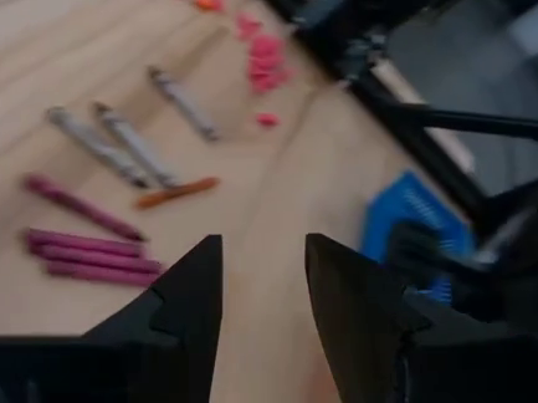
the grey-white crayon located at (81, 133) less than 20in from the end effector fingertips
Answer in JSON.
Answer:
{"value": true}
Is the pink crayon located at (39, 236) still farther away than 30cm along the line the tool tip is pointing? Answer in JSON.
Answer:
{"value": false}
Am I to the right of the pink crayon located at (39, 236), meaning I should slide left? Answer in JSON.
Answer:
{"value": true}
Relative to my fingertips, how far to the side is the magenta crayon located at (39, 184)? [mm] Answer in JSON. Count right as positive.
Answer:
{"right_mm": -139}
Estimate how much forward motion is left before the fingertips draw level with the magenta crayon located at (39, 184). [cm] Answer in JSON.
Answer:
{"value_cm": 15.3}
